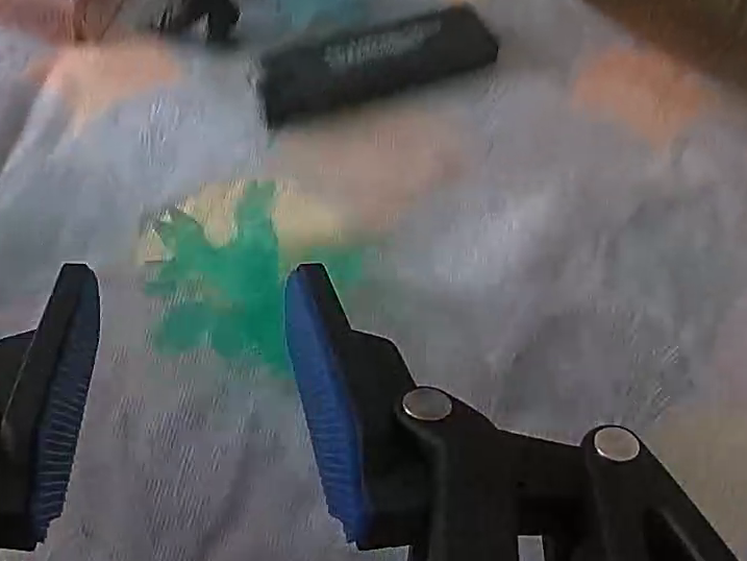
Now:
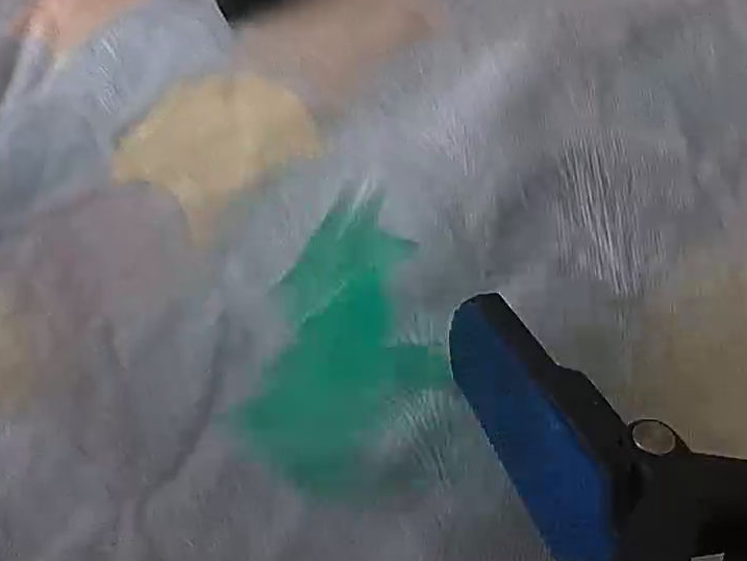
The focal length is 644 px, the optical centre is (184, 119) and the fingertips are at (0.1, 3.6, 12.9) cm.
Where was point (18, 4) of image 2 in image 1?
[35, 50]
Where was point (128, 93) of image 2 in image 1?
[157, 176]
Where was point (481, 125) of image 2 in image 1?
[506, 274]
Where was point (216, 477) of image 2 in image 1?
out of view
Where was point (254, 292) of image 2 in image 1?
[286, 399]
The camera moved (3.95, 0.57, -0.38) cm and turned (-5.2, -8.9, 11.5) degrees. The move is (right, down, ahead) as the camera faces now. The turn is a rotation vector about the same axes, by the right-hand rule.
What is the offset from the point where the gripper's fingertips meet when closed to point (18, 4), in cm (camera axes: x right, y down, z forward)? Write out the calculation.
Same point in image 1: (35, 50)
Lens distortion: small
With the camera's turn undone = (35, 50) rotated by (5.2, 8.9, -11.5) degrees = (119, 14)
Parallax in x = 119 - 18 = 101 px
Pixels from centre = 119 - 184 = -65 px
Depth = (focal length · move right - pixels from centre · move ahead) / parallax = (644 · 3.95 - (-65) · (-0.38)) / 101 = (2543.8 - 24.7) / 101 = 2519.1 / 101 = 24.9 cm
Right of the camera ≈ -6.7 cm
Down from the camera ≈ -4.6 cm
From the fingertips = (right, down, depth) - fingertips = (-6.7, -4.6, 24.9) - (0.1, 3.6, 12.9) = (-6.8, -8.2, 12.0) cm
If I closed now, would that point be between the fingertips? no
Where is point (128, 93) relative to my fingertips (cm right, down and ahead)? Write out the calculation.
Same point in image 1: (157, 176)
Lens distortion: small
With the camera's turn undone = (157, 176) rotated by (5.2, 8.9, -11.5) degrees = (263, 112)
Parallax in x = 263 - 128 = 135 px
Pixels from centre = 263 - 184 = 79 px
Depth = (focal length · move right - pixels from centre · move ahead) / parallax = (644 · 3.95 - 79 · (-0.38)) / 135 = (2543.8 - (-30.02)) / 135 = 2573.82 / 135 = 19.1 cm
Right of the camera = (x - centre x) · depth / focal length = (128 - 184) · 19.1 / 644 = -1.7 cm
Down from the camera = (y - centre y) · depth / focal length = (93 - 119) · 19.1 / 644 = -0.8 cm
From the fingertips = (right, down, depth) - fingertips = (-1.7, -0.8, 19.1) - (0.1, 3.6, 12.9) = (-1.8, -4.4, 6.2) cm
If I closed now, would that point be between the fingertips? no
